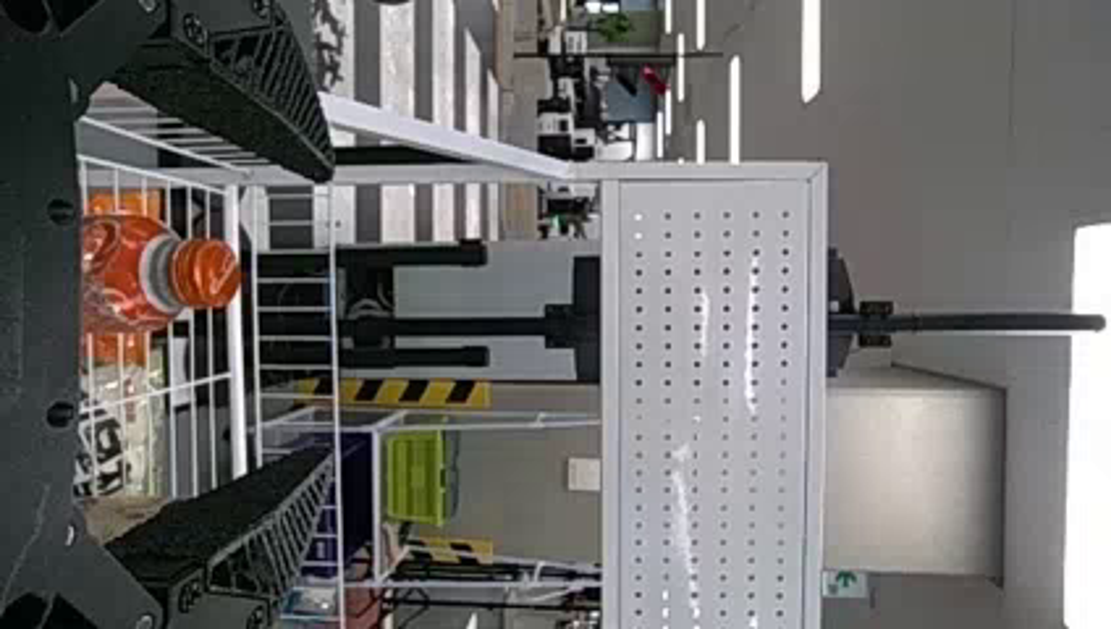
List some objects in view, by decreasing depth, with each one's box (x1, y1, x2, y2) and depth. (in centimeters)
green plastic crate: [388, 432, 459, 527]; 187.8 cm
white perforated metal panel: [603, 181, 825, 629]; 49.0 cm
orange bottle: [81, 215, 241, 333]; 28.9 cm

